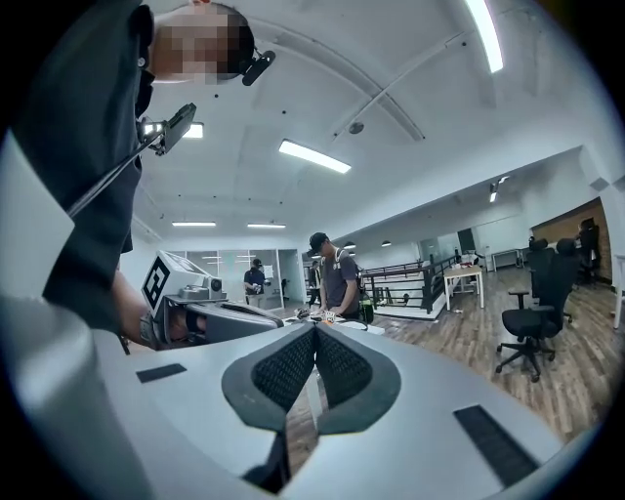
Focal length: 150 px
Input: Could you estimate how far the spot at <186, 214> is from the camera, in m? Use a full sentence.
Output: In camera coordinates, the spot at <186, 214> has a depth of 3.87 m.
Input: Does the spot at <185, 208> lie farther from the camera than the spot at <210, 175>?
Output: yes
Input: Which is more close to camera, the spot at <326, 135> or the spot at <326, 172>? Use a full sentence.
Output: Checking the spot at <326, 135> against the spot at <326, 172>, the one with less depth is the spot at <326, 135>.
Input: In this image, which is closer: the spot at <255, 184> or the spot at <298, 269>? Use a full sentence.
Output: Of the spot at <255, 184> and the spot at <298, 269>, the camera is closer to the spot at <255, 184>.
